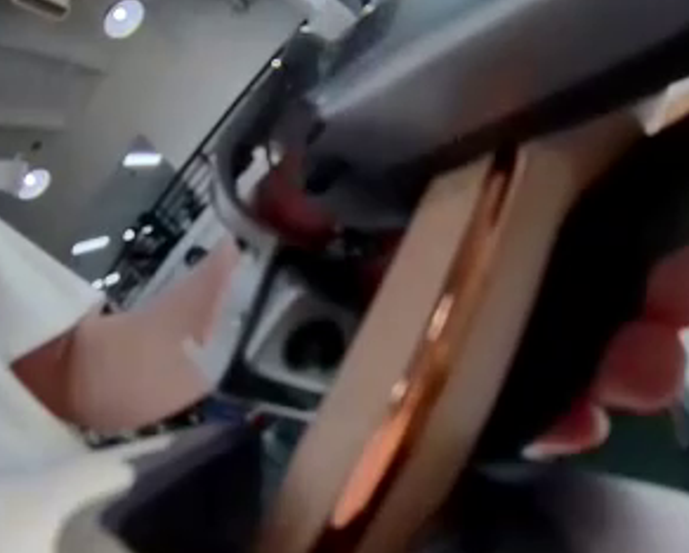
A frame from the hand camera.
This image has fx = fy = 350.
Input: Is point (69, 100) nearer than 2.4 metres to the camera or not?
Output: No
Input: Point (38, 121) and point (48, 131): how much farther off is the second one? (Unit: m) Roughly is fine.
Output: 0.7 metres
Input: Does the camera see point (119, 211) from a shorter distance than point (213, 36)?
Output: No
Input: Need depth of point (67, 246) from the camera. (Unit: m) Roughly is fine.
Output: 6.5 metres
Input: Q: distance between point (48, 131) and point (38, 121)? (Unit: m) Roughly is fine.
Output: 0.9 metres
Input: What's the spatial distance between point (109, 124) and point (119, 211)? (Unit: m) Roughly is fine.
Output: 1.8 metres
